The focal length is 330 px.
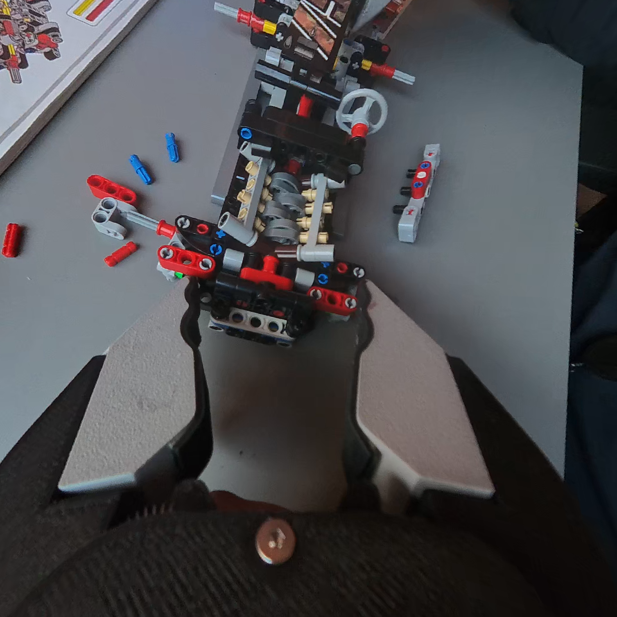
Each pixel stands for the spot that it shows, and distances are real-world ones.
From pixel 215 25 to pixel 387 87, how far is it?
4.91 inches

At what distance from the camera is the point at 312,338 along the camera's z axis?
0.17m

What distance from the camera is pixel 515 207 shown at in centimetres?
24.2

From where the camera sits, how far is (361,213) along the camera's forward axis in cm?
20.1

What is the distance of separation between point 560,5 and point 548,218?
203mm

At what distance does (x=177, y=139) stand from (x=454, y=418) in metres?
0.19

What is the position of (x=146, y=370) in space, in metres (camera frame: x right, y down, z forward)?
(-0.042, 0.016, 0.082)

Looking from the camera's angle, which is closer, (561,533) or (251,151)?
(561,533)

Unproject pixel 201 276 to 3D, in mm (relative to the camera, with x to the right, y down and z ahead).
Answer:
(-46, -13, 135)

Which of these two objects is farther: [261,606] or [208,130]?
[208,130]

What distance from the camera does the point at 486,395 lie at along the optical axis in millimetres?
83

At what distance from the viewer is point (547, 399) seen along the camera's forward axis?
0.20 metres

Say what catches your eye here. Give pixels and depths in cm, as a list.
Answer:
- small grey-and-red sub-assembly (418,194): 19.7 cm
- grey bench (14,343): 12.4 cm
- red beam (111,190): 15.4 cm

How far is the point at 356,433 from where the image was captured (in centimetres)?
7.2

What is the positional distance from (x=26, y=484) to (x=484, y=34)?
1.379 feet

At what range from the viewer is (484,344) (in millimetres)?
196

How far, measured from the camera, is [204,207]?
171 millimetres

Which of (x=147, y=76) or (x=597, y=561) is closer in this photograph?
(x=597, y=561)
